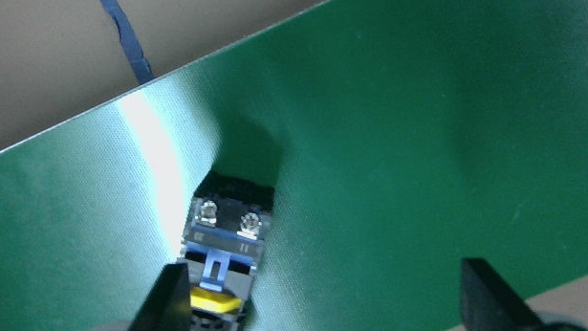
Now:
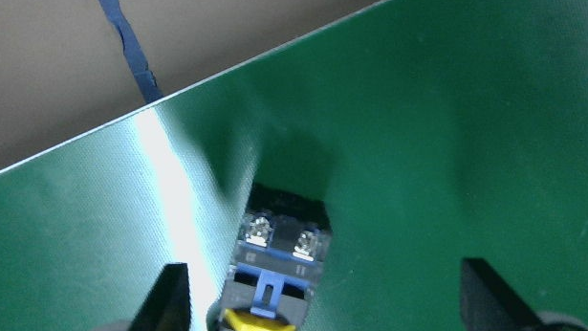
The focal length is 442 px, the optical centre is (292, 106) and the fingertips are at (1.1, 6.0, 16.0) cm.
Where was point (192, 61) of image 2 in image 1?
[184, 49]
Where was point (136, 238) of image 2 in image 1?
[104, 223]
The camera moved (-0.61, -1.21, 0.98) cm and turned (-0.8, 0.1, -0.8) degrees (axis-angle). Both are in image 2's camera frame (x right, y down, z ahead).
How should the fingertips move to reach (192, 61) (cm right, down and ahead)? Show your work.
Match in image 1: (184, 49)
Lens distortion: small
Without the rotation = (184, 49) rotated by (0.8, -0.1, 0.8) degrees = (184, 41)
Parallax in y = 41 - 61 = -20 px
Pixels from centre = 41 - 106 = -65 px
Depth = (focal length · move down - pixels from centre · move ahead) / parallax = (442 · (-1.21) - (-65) · 0.98) / (-20) = (-534.82 - (-63.7)) / (-20) = -471.12 / (-20) = 23.6 cm
Right of the camera = (x - centre x) · depth / focal length = (192 - 292) · 23.6 / 442 = -5.3 cm
Down from the camera = (y - centre y) · depth / focal length = (61 - 106) · 23.6 / 442 = -2.4 cm
From the fingertips = (right, down, depth) - fingertips = (-5.3, -2.4, 23.6) - (1.1, 6.0, 16.0) = (-6.4, -8.4, 7.6) cm
Between the fingers? no
